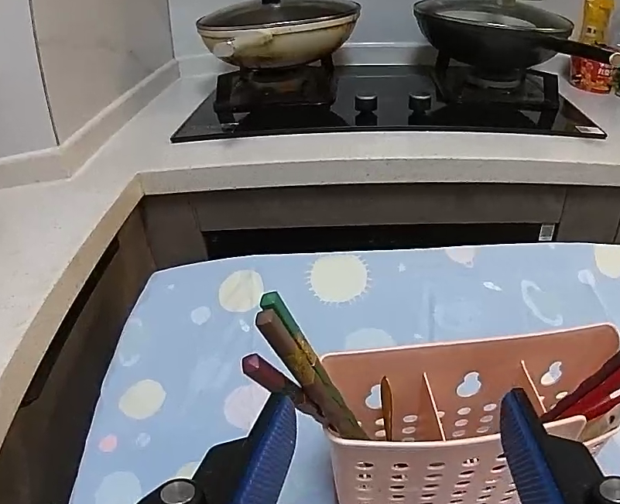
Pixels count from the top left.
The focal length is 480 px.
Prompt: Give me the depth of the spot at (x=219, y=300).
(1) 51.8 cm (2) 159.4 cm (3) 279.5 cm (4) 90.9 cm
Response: 1

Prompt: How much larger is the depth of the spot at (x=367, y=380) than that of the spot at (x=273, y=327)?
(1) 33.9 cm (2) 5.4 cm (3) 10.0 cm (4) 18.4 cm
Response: 3

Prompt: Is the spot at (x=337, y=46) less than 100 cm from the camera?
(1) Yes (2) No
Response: 1

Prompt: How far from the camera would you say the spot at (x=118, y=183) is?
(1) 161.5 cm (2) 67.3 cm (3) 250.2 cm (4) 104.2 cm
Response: 2

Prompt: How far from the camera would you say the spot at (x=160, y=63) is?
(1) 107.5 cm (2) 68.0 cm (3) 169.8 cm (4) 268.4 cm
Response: 1

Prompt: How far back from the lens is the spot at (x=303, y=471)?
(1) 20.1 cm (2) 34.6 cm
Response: 2

